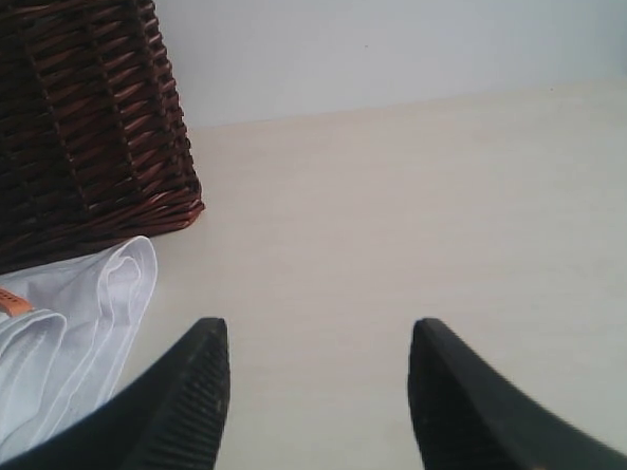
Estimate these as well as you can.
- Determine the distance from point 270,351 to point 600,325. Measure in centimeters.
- 21.7 centimeters
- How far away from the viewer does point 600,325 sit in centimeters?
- 34.4 centimeters
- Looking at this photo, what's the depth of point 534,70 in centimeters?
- 63.8 centimeters
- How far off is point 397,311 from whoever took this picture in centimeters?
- 37.4 centimeters
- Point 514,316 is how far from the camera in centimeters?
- 35.8 centimeters
